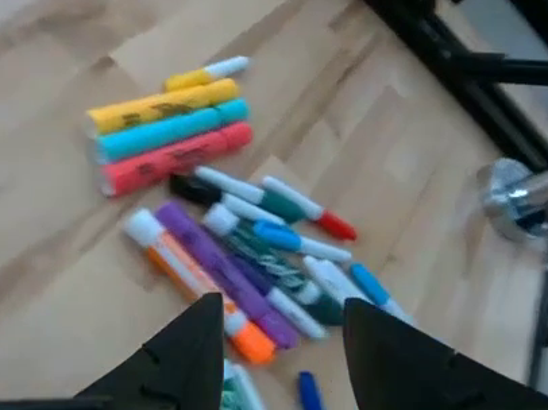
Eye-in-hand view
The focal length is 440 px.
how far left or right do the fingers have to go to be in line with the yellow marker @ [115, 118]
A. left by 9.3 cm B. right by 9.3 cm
A
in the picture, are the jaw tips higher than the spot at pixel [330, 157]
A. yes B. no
B
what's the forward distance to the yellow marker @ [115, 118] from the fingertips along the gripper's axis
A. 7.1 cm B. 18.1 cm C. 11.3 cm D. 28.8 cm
B
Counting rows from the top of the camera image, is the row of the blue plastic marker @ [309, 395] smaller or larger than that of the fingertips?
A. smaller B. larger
B
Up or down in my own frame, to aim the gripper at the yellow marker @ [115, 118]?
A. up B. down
A
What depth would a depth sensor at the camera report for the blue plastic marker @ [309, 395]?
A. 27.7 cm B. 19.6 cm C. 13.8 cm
A
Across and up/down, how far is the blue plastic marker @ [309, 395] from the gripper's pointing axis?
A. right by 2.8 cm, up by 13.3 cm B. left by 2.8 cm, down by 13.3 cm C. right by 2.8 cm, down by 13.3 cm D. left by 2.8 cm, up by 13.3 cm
C
